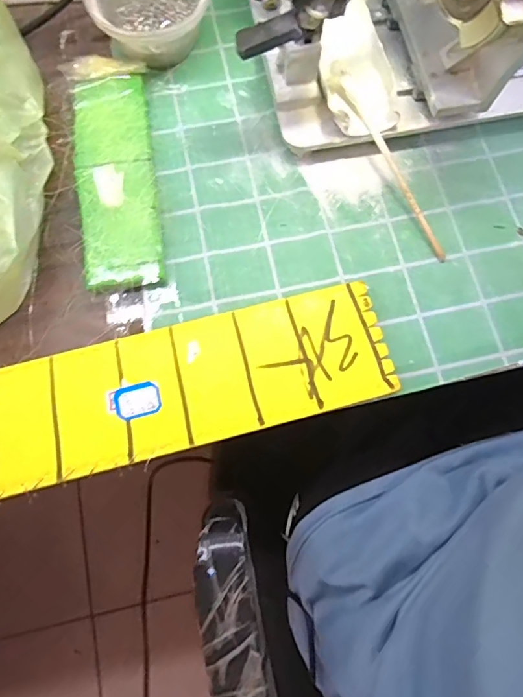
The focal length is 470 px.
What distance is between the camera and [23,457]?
306 mm

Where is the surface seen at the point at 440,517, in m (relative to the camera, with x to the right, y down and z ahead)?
(0.135, 0.124, 0.383)

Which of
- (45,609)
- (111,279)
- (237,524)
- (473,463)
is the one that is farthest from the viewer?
(45,609)

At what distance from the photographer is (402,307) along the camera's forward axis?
34.5cm

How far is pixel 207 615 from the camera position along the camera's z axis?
34.2 centimetres

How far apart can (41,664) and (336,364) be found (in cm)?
91.8

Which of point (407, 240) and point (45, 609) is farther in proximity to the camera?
point (45, 609)

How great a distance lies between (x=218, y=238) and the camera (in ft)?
1.142

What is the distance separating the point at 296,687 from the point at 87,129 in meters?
0.532

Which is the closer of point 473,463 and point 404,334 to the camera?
point 404,334

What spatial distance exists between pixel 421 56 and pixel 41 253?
32.3 cm

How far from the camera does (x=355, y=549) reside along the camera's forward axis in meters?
0.388

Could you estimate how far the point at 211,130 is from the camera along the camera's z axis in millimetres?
371

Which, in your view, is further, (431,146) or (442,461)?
(442,461)

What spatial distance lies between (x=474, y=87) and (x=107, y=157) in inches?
11.12

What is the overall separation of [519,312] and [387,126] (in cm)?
16.7

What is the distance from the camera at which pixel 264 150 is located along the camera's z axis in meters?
0.367

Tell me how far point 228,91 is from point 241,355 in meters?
0.230

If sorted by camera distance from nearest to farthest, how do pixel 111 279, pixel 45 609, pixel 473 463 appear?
1. pixel 111 279
2. pixel 473 463
3. pixel 45 609

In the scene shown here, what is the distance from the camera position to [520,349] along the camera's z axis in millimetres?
341

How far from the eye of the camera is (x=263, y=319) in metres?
0.326

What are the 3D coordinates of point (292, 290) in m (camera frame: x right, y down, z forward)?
(0.022, -0.044, 0.343)

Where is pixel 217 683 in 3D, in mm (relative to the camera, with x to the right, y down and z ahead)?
(-29, 211, 334)
